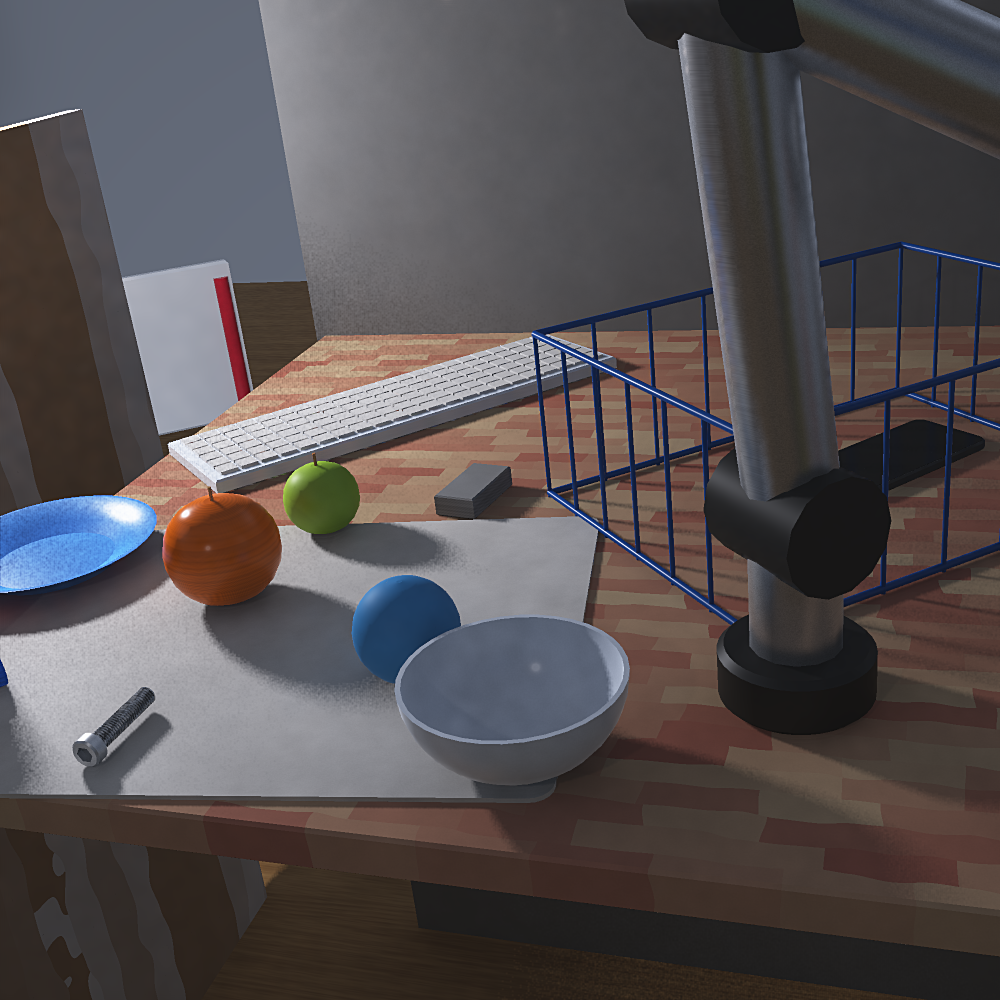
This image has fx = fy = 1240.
**Question:** Which is the closer of the two, the plate at x=68, y=541 or the spot at pixel x=470, y=670?
a. the spot at pixel x=470, y=670 b. the plate at x=68, y=541
**Answer:** a

**Question:** Which is the closer of the two, the spot at pixel x=496, y=798 or the spot at pixel x=914, y=438?
a. the spot at pixel x=496, y=798 b. the spot at pixel x=914, y=438
**Answer:** a

**Question:** Which is the closer of the two, the phone at x=908, y=452 or the bowl at x=514, y=696?
a. the bowl b. the phone
**Answer:** a

**Question:** Which is the closer of the two, the spot at pixel x=139, y=995 or the block at x=473, y=491?
a. the block at x=473, y=491 b. the spot at pixel x=139, y=995
**Answer:** a

**Question:** Which is the closer of the two, the spot at pixel x=594, y=686 or the spot at pixel x=141, y=901?
a. the spot at pixel x=594, y=686 b. the spot at pixel x=141, y=901
**Answer:** a

